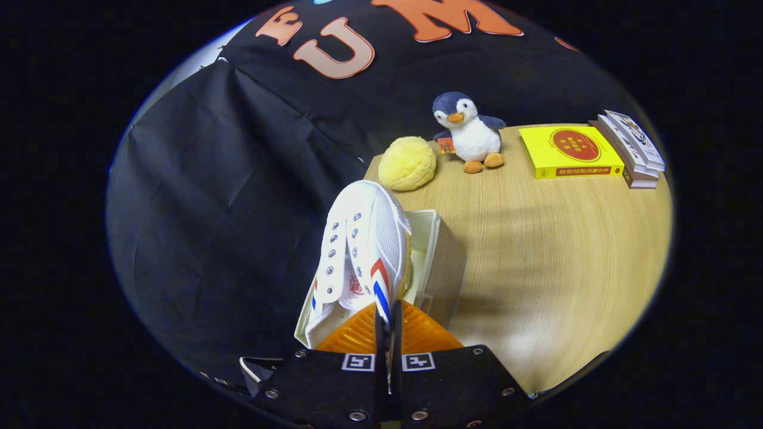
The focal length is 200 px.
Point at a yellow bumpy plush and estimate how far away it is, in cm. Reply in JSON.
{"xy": [409, 161], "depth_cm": 45.1}
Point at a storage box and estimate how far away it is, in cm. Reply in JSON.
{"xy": [438, 254], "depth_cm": 22.4}
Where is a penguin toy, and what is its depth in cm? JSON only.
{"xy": [473, 128], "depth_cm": 36.4}
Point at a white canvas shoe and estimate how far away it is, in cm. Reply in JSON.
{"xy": [364, 266], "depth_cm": 14.4}
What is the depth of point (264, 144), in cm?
72.5
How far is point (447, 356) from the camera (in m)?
0.06
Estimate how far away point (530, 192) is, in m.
0.33
